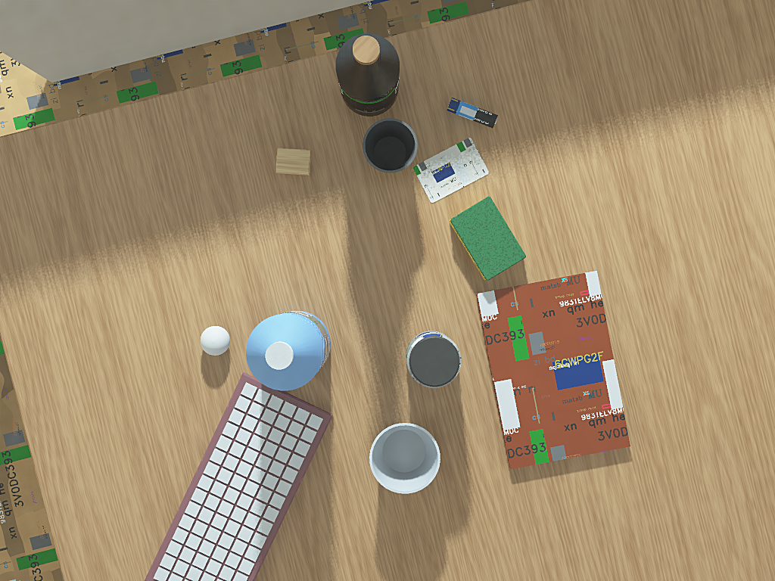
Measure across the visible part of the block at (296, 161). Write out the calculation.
Physical span ≈ 4.3 cm
Endpoints: (276, 160), (309, 162)
Span in the image = √((309 − 276)² + (162 − 160)²) = 33 px
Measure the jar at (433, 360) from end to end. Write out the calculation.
Physical span ≈ 7.2 cm
Endpoints: (412, 339), (453, 380)
Span in the image = √((453 − 412)² + (380 − 339)²) = 58 px
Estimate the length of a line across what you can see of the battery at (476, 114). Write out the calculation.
Physical span ≈ 6.6 cm
Endpoints: (449, 103), (496, 122)
Span in the image = √((496 − 449)² + (122 − 103)²) = 51 px
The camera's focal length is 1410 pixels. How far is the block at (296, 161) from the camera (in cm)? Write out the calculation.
Depth = focal length × physical span ÷ span in the image = 1410 × 4.3 ÷ 33 = 183.7 cm
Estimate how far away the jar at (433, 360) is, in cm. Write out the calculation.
Depth = focal length × physical span ÷ span in the image = 1410 × 7.2 ÷ 58 = 175.0 cm
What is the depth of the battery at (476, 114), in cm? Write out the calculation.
Depth = focal length × physical span ÷ span in the image = 1410 × 6.6 ÷ 51 = 182.5 cm
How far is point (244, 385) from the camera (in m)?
1.836
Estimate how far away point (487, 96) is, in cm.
184.9
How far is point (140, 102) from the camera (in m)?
1.849
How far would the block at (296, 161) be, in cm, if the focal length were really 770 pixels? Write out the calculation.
Depth = focal length × physical span ÷ span in the image = 770 × 4.3 ÷ 33 = 100.3 cm
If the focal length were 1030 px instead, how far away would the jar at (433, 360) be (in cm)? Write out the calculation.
Depth = focal length × physical span ÷ span in the image = 1030 × 7.2 ÷ 58 = 127.9 cm
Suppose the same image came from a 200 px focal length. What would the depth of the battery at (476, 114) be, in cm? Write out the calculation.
Depth = focal length × physical span ÷ span in the image = 200 × 6.6 ÷ 51 = 25.9 cm
